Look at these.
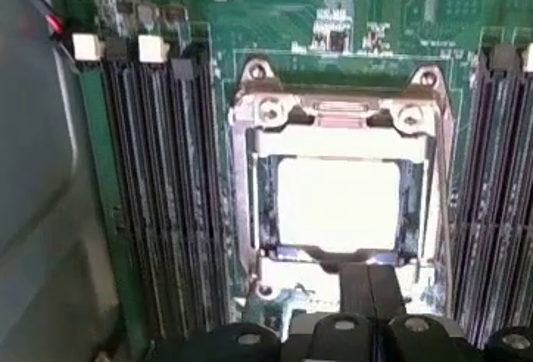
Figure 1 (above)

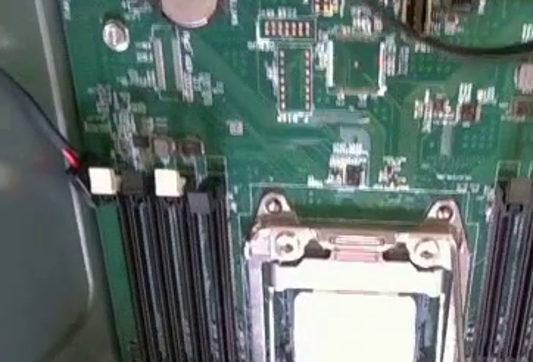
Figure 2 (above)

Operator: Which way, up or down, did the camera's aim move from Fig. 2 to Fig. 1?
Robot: down
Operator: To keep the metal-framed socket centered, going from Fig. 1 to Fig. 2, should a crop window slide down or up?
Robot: down
